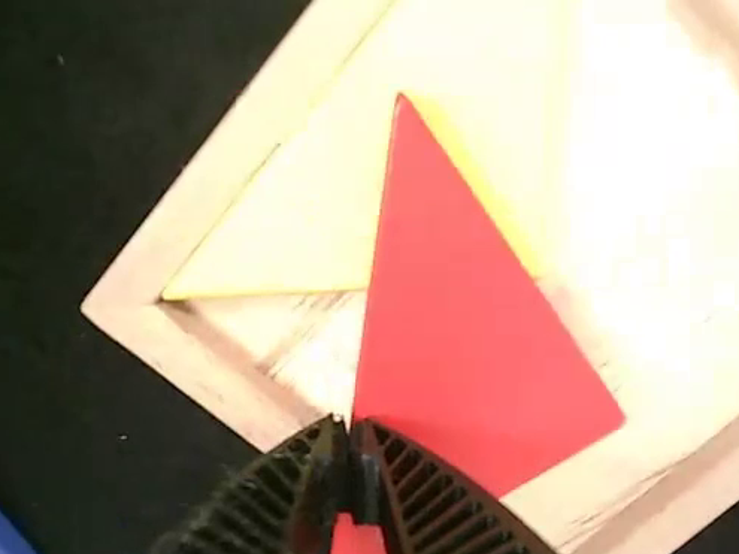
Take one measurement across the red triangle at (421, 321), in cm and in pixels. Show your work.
True size ~ 3.5 cm
Edge pixels: (360, 364), (514, 258)
Apparent size = sqrt((514 - 360)**2 + (364 - 258)**2) = 187 px
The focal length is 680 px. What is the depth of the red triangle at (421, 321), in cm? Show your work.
Distance from the camera = focal length * true size / apparent size = 680 * 3.5 / 187 = 12.7 cm
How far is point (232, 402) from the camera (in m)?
0.136
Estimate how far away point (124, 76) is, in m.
0.117
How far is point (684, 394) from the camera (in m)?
0.139
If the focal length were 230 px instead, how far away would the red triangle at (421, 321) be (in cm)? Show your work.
Distance from the camera = focal length * true size / apparent size = 230 * 3.5 / 187 = 4.3 cm
